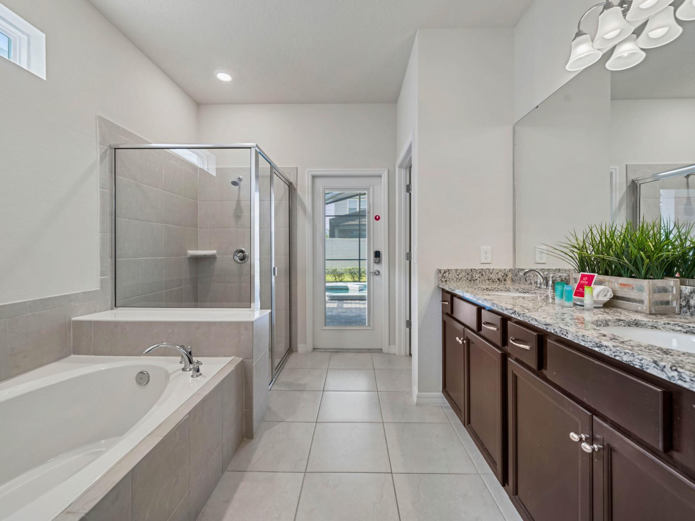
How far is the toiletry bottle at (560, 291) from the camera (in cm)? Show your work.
Endpoints: (560, 281), (557, 304)
True size: about 10.2 cm
Size in pixels = sqrt((560 - 557)^2 + (304 - 281)^2) = 23 px
Focal length: about 310 px
Distance from the camera = focal length * true size / size in pixels = 310 * 10.2 / 23 = 137.5 cm
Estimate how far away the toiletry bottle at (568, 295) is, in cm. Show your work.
Endpoints: (568, 284), (568, 306)
True size: about 9.5 cm
Size in pixels = 306 - 284 = 22 px
Distance from the camera = focal length * true size / size in pixels = 310 * 9.5 / 22 = 133.9 cm
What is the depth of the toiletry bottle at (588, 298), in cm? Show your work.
Endpoints: (587, 285), (588, 309)
True size: about 9.4 cm
Size in pixels = sqrt((588 - 587)^2 + (309 - 285)^2) = 24 px
Distance from the camera = focal length * true size / size in pixels = 310 * 9.4 / 24 = 121.4 cm
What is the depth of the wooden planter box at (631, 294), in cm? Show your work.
Endpoints: (593, 284), (680, 288)
True size: about 31.3 cm
Size in pixels = sqrt((680 - 593)^2 + (288 - 284)^2) = 87 px
Distance from the camera = focal length * true size / size in pixels = 310 * 31.3 / 87 = 111.5 cm
